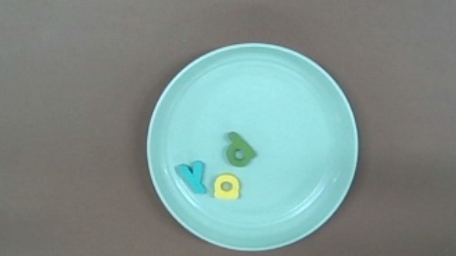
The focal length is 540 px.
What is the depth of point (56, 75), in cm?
51.1
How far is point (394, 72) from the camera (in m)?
0.518
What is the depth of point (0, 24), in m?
0.500
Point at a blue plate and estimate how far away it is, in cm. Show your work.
Location: (251, 128)
Endpoints: (147, 146), (356, 146)
Size in pixels = 356 - 147 = 209 px
Real size ~ 19.7 cm
Distance = focal length * real size / size in pixels = 540 * 19.7 / 209 = 50.9 cm
